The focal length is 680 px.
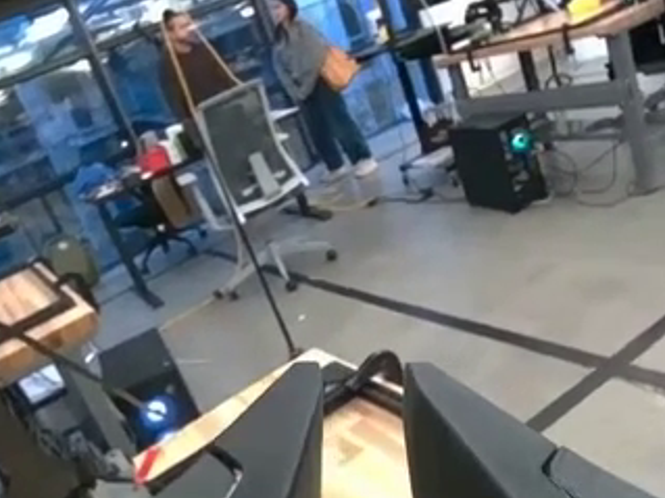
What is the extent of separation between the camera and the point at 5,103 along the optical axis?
4446mm

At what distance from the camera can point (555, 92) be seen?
11.504 feet

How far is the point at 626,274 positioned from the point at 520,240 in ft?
2.327

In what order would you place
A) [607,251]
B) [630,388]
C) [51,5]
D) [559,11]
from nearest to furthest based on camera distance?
[630,388], [607,251], [559,11], [51,5]

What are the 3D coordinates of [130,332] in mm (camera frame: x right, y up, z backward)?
(-1251, -517, -4154)

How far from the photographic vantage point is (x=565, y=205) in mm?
3553

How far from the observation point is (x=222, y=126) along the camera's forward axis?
357.1 cm

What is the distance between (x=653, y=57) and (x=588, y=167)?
2.126ft

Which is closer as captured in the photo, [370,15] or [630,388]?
[630,388]

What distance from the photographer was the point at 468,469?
0.077 metres

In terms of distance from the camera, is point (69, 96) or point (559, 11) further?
point (69, 96)

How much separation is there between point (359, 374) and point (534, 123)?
313.2 cm

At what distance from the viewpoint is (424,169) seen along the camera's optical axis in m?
4.932

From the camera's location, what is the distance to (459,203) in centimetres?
416.4

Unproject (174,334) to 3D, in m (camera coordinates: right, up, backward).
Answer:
(-0.914, -0.494, -3.883)

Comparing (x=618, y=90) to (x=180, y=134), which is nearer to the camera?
(x=618, y=90)

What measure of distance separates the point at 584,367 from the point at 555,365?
0.105 meters

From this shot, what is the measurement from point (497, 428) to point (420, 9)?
4.705 meters

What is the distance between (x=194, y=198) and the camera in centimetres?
479.4

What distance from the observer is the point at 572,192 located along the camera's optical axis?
3669 mm

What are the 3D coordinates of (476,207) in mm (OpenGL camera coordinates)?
(828, 237, -3985)

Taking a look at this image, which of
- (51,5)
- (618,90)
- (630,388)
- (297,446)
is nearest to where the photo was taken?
(297,446)

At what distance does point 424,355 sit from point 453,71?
7.357 ft
